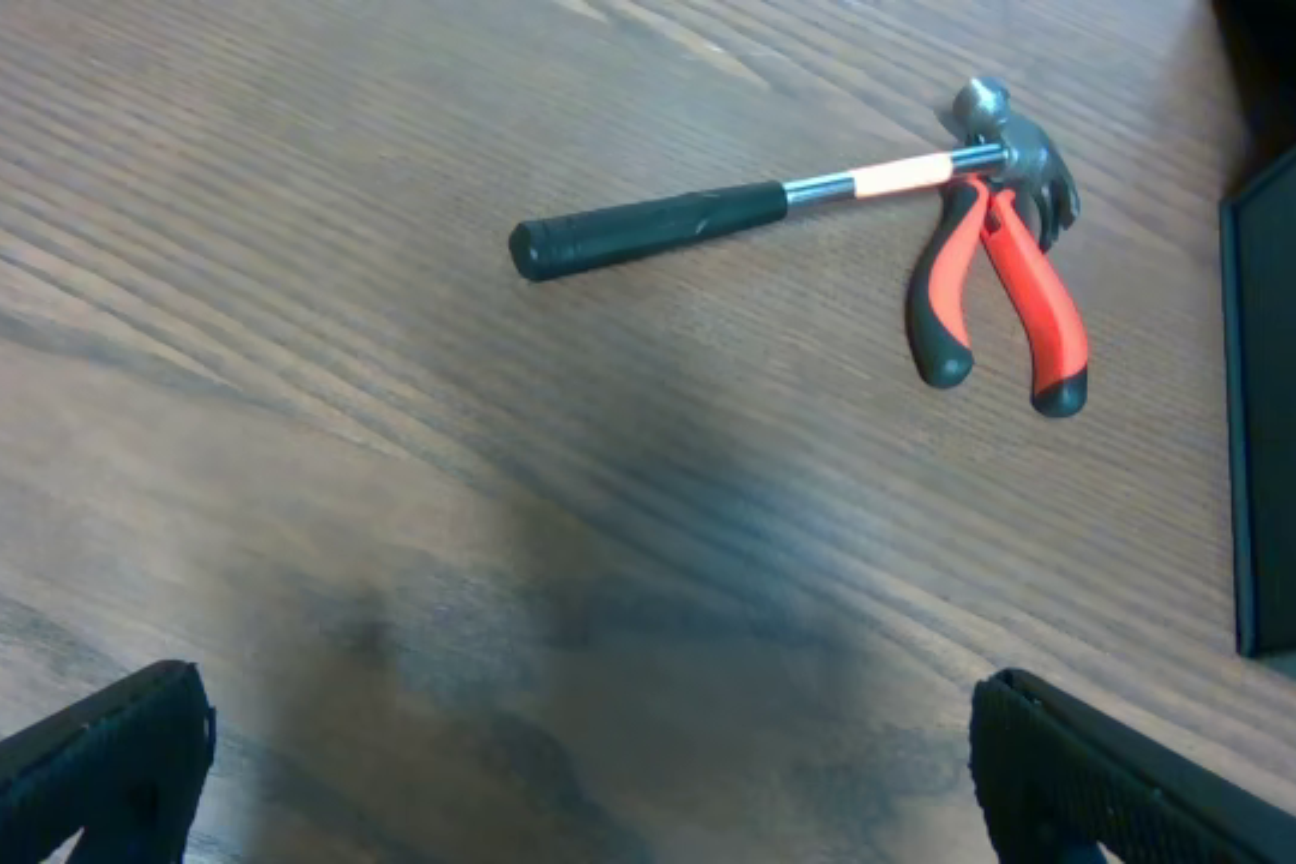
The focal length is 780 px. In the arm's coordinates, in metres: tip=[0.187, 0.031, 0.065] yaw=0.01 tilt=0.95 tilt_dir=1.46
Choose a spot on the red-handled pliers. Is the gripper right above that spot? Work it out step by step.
Red-handled pliers: pixel (980, 214)
Spot straight below the gripper: (524, 763)
Offset right in the image ≈ 0.134 m
Offset up in the image ≈ 0.162 m
Image right, in the arm's axes = (cos(yaw), sin(yaw)) = (cos(0.01), sin(0.01)) = (1.000, 0.010)
Image up, in the arm's axes = (-sin(yaw), cos(yaw)) = (-0.010, 1.000)
Move = offset right × image right + offset up × image up = 0.134 × (1.000, 0.010) + 0.162 × (-0.010, 1.000) = (0.132, 0.163) m
Goal = tip + move = (0.187, 0.031) + (0.132, 0.163) = (0.319, 0.194) m
Length of the move = √(0.132² + 0.163²) = 0.210 m
Lined up (within 0.02 m)? 0.210 ≥ 0.02, so no
